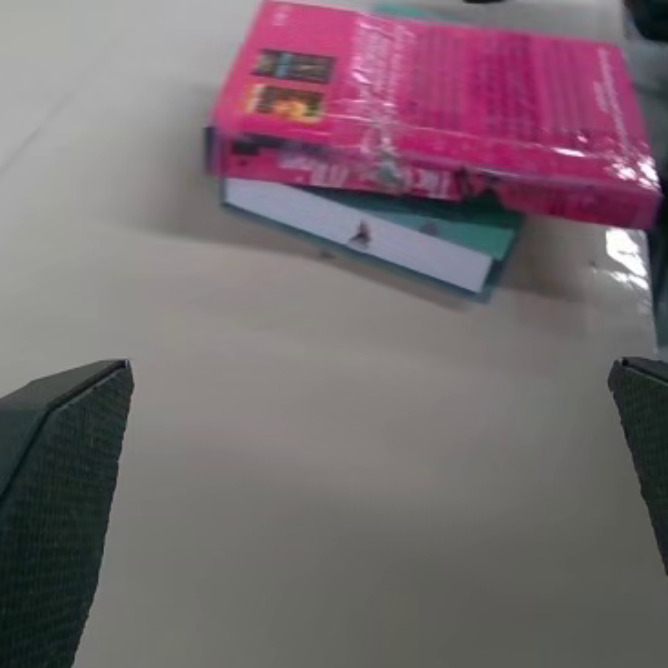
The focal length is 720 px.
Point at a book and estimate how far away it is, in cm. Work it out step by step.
Position in the image: (341, 99)
Edges: (224, 85), (645, 138)
Size in the image = √((645 - 224)² + (138 - 85)²) = 424 px
Real size ≈ 21.8 cm
Distance from the camera = focal length · real size / size in the image = 720 · 21.8 / 424 = 37.0 cm
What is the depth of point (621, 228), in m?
0.352
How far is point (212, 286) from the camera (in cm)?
33.0
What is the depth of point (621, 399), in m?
0.094
